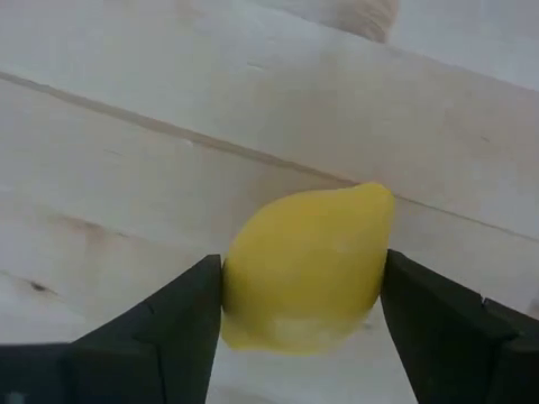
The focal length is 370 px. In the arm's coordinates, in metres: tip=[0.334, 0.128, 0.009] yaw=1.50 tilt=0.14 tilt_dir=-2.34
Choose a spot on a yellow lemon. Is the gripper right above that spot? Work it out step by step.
Yellow lemon: at (304, 267)
Spot straight below the gripper: (301, 266)
Offset right in the image ≈ 0.000 m
Offset up in the image ≈ 0.008 m
Image right, in the arm's axes = (cos(yaw), sin(yaw)) = (cos(1.50), sin(1.50)) = (0.071, 0.997)
Image up, in the arm's axes = (-sin(yaw), cos(yaw)) = (-0.997, 0.071)
Move = offset right × image right + offset up × image up = 0.000 × (0.071, 0.997) + 0.008 × (-0.997, 0.071) = (-0.008, 0.001) m
Target = tip + move = (0.334, 0.128) + (-0.008, 0.001) = (0.326, 0.129) m
Length of the move = √((-0.008)² + 0.001²) = 0.008 m
Lined up (within 0.02 m)? 0.008 < 0.02, so yes
